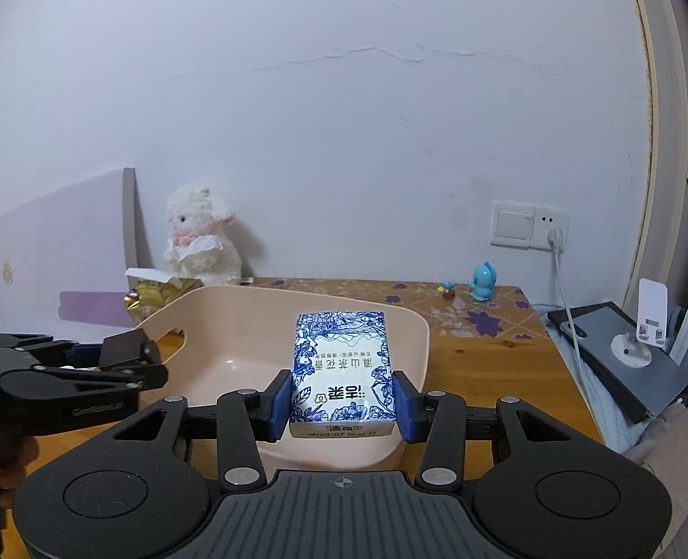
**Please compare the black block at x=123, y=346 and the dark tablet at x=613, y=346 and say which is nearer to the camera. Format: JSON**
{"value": "black block"}

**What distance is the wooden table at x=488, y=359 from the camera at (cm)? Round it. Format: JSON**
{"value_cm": 44}

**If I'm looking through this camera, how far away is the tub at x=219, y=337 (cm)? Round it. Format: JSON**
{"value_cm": 43}

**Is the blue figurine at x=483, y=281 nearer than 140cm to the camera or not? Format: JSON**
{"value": true}

